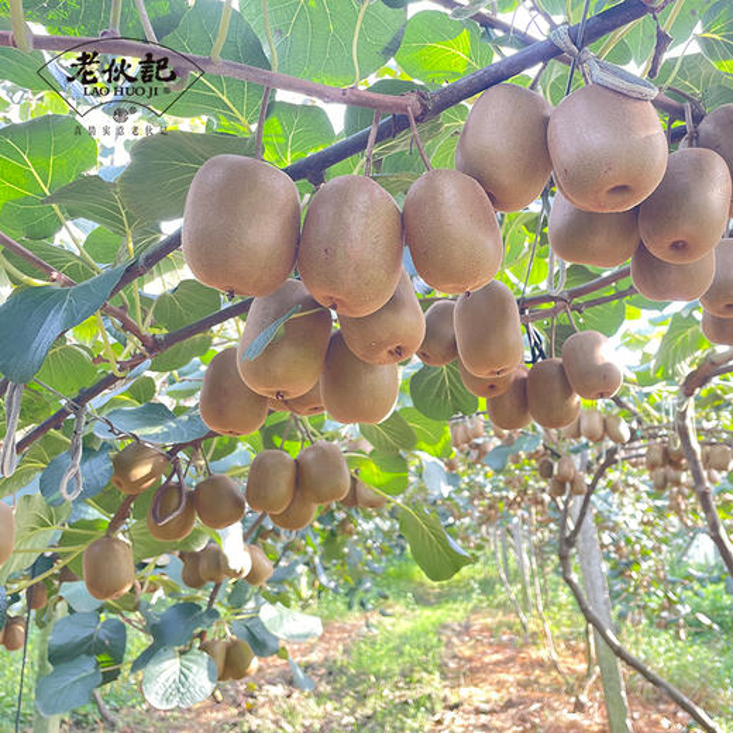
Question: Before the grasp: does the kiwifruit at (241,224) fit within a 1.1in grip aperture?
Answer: No

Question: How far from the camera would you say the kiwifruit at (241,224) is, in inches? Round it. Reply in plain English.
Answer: I'd say 21in.

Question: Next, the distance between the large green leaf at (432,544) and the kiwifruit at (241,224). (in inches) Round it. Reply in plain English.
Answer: Looks like 23in.

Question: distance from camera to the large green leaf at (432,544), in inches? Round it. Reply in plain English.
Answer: About 41in from the camera.

